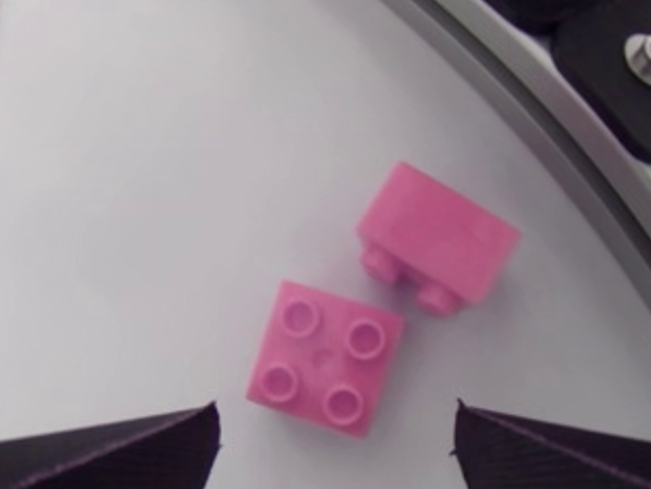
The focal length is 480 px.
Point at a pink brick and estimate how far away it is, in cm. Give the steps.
Position in the image: (326, 360)
Endpoints: (264, 338), (385, 378)
Size in the image = √((385 − 264)² + (378 − 338)²) = 127 px
Physical size ≈ 3.2 cm
Distance from the camera = focal length × physical size / size in the image = 480 × 3.2 / 127 = 12.1 cm
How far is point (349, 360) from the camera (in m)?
0.118
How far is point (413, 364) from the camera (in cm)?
13.0
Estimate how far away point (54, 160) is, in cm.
15.0
